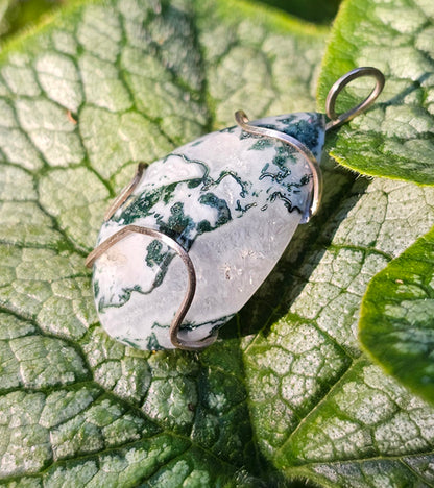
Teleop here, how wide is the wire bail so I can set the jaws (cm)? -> 0.5
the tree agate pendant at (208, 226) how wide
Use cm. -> 2.1
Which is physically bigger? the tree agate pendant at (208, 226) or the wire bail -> tree agate pendant
